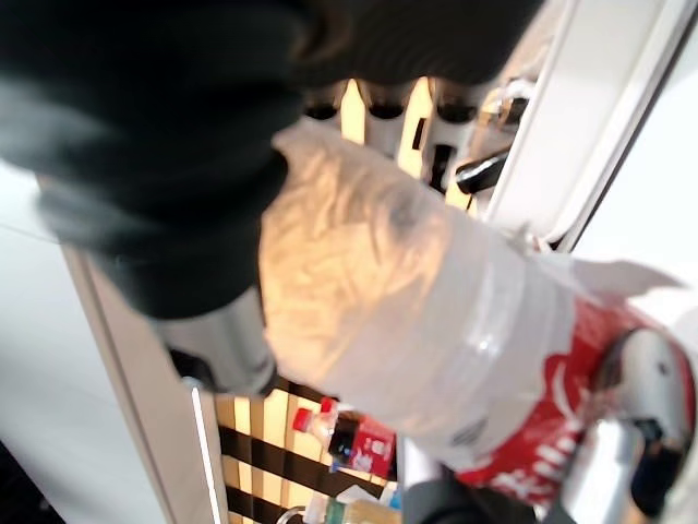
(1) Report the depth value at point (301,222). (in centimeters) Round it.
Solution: 10 centimeters
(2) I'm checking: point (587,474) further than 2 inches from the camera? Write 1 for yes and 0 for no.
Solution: 1
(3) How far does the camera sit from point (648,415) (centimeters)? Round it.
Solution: 11 centimeters
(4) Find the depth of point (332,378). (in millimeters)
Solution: 105 millimeters
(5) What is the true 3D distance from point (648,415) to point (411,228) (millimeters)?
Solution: 93 millimeters
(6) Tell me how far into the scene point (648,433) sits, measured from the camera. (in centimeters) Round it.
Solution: 10 centimeters
